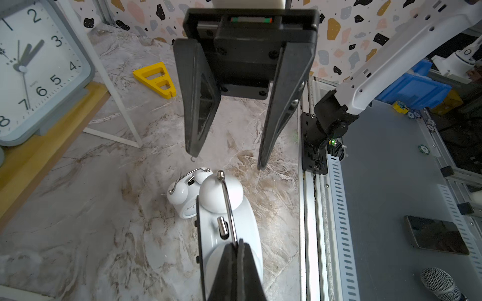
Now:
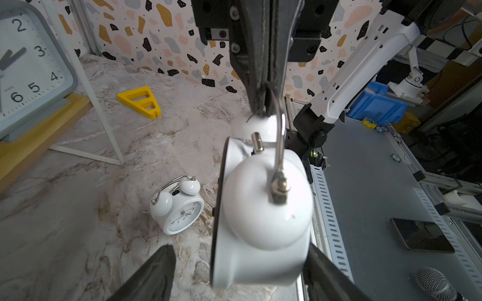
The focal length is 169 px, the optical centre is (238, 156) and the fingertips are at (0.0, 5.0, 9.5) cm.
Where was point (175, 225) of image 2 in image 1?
[190, 210]
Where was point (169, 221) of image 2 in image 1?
[185, 208]
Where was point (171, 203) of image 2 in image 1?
[187, 193]
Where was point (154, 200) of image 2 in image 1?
[171, 190]
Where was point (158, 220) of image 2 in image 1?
[175, 206]
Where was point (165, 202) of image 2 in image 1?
[181, 192]
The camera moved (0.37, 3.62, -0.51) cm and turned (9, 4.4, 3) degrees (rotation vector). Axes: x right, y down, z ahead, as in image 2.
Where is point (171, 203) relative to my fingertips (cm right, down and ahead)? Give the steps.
In image 1: (187, 193)
Lens distortion: small
Corrected for the turn = (187, 193) rotated by (-9, -4.4, -3) degrees = (172, 227)
Shift in y = 227 - 203 = 24 px
Pixels from centre = 227 - 156 = 71 px
Depth = (focal length · move down - pixels from centre · move ahead) / shift = (169 · 3.62 - 71 · (-0.51)) / 24 = (611.78 - (-36.21)) / 24 = 647.99 / 24 = 27.0 cm
Right of the camera ≈ -10.6 cm
Down from the camera ≈ 7.0 cm
From the fingertips = (right, down, depth) - fingertips = (-10.6, 7.0, 27.0) - (0.0, 5.0, 9.5) = (-10.6, 2.0, 17.5) cm
Between the fingers? no
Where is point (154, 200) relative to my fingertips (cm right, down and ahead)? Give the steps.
In image 1: (171, 190)
Lens distortion: small
Corrected for the turn = (171, 190) rotated by (-9, -4.4, -3) degrees = (155, 225)
Shift in y = 225 - 200 = 25 px
Pixels from centre = 225 - 156 = 69 px
Depth = (focal length · move down - pixels from centre · move ahead) / shift = (169 · 3.62 - 69 · (-0.51)) / 25 = (611.78 - (-35.19)) / 25 = 646.97 / 25 = 25.9 cm
Right of the camera ≈ -12.8 cm
Down from the camera ≈ 6.3 cm
From the fingertips = (right, down, depth) - fingertips = (-12.8, 6.3, 25.9) - (0.0, 5.0, 9.5) = (-12.8, 1.3, 16.4) cm
Between the fingers? no
